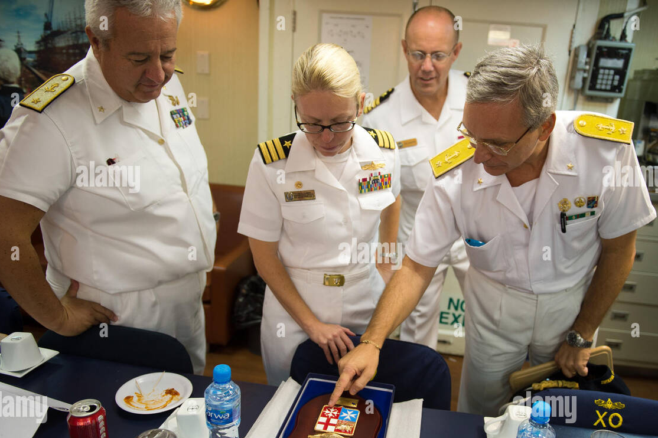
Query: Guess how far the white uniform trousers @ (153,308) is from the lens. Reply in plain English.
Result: The camera sees the white uniform trousers @ (153,308) at a depth of 1622 mm.
